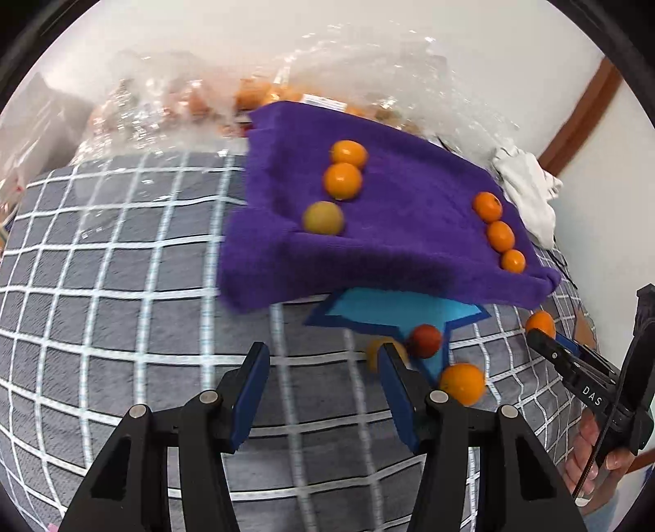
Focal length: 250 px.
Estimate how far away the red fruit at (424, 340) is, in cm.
16.2
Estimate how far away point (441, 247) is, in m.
0.220
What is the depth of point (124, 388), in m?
0.098
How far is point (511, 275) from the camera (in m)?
0.190
